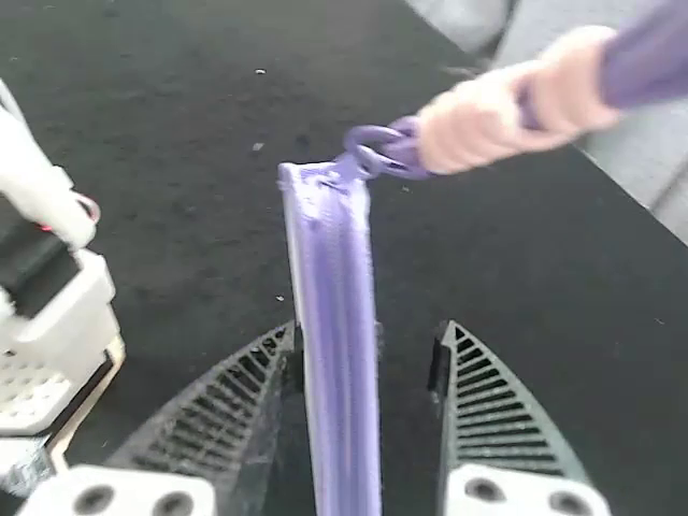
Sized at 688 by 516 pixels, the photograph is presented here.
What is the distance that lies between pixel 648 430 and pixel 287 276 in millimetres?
288

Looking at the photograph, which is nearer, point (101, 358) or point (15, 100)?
point (101, 358)

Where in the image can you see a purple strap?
(645, 55)

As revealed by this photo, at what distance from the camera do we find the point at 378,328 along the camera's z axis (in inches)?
13.73

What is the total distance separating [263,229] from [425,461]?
20.1 cm

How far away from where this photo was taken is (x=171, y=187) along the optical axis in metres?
0.374

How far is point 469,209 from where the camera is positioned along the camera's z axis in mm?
426

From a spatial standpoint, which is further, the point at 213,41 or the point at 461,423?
the point at 213,41

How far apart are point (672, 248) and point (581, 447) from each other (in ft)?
0.756

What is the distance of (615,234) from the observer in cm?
44.8

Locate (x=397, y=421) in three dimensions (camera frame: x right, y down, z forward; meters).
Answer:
(0.029, 0.108, 0.319)

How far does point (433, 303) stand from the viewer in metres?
0.371

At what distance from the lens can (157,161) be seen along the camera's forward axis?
15.13 inches

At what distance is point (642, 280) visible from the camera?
0.427 metres

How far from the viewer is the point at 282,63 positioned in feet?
1.553

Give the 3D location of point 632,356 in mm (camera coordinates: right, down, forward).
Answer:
(222, 78, 385)

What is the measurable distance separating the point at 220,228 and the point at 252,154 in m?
0.079

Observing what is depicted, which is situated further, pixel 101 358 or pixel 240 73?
pixel 240 73
